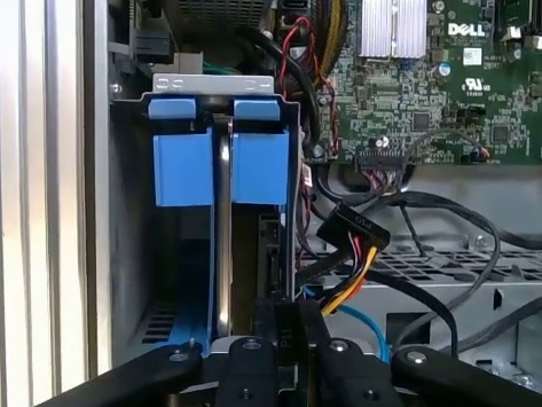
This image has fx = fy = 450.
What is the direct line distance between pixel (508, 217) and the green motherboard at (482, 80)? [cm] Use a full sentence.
The 3D distance between pixel (508, 217) and the green motherboard at (482, 80) comes to 10.3 cm.

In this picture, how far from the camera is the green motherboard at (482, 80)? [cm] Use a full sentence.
The green motherboard at (482, 80) has a depth from the camera of 31.8 cm.

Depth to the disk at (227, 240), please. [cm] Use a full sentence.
The disk at (227, 240) appears at a camera distance of 17.8 cm.

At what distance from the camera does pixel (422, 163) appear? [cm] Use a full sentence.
The distance between the lens and pixel (422, 163) is 31.9 cm.

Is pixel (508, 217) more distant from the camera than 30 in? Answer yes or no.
no

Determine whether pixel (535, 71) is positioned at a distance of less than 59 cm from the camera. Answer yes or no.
yes

